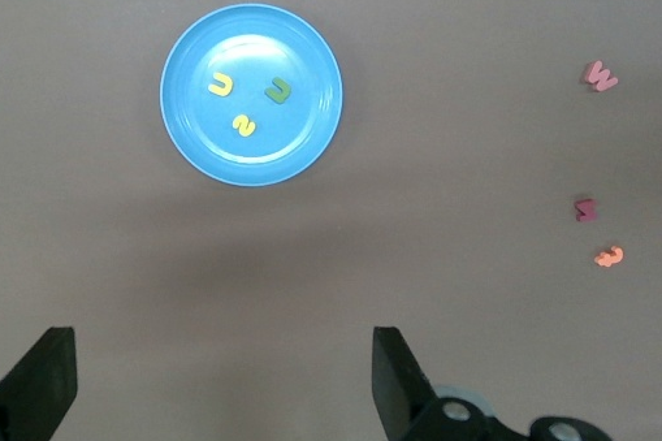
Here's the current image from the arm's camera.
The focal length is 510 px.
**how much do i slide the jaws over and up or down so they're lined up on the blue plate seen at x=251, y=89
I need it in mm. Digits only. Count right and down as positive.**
(+3, -92)

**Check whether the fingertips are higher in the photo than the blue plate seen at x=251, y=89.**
no

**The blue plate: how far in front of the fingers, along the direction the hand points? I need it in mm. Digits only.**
410

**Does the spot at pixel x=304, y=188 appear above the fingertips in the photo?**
yes

